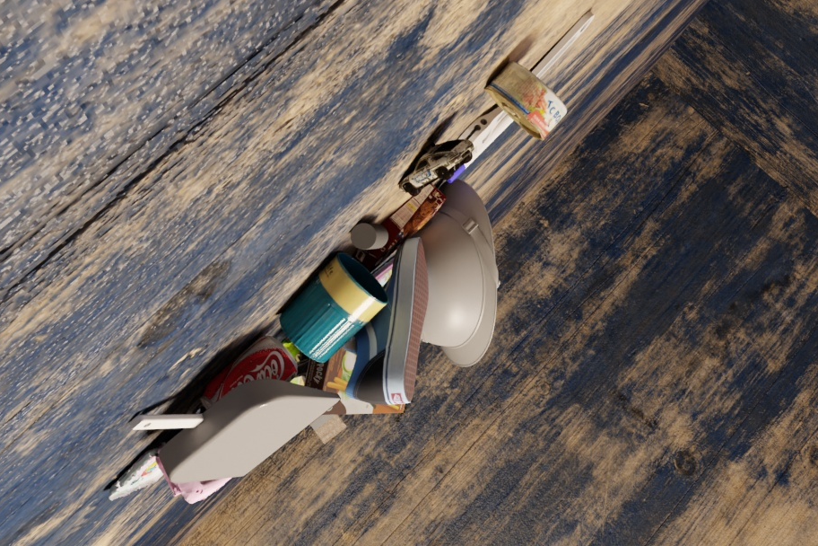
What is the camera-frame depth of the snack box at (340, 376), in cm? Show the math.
Opposite edges: (344, 345), (399, 414)
Real span across the line of sight ≈ 11.7 cm
Span in pixels = √((399 - 344)² + (414 - 345)²) = 88 px
Focal length ≈ 820 px
Depth = focal length · real span / span in pixels = 820 · 11.7 / 88 = 109.0 cm
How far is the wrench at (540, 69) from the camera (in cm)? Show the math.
Opposite edges: (594, 18), (472, 140)
Real span across the line of sight ≈ 22.2 cm
Span in pixels = √((594 - 472)² + (140 - 18)²) = 173 px
Depth = focal length · real span / span in pixels = 820 · 22.2 / 173 = 105.2 cm
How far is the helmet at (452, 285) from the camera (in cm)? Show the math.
Opposite edges: (453, 181), (464, 367)
Real span across the line of sight ≈ 26.3 cm
Span in pixels = √((464 - 453)² + (367 - 181)²) = 186 px
Depth = focal length · real span / span in pixels = 820 · 26.3 / 186 = 115.9 cm
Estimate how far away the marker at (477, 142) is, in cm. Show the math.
Opposite edges: (449, 179), (511, 117)
Real span across the line of sight ≈ 12.1 cm
Span in pixels = √((511 - 449)² + (179 - 117)²) = 88 px
Depth = focal length · real span / span in pixels = 820 · 12.1 / 88 = 112.8 cm
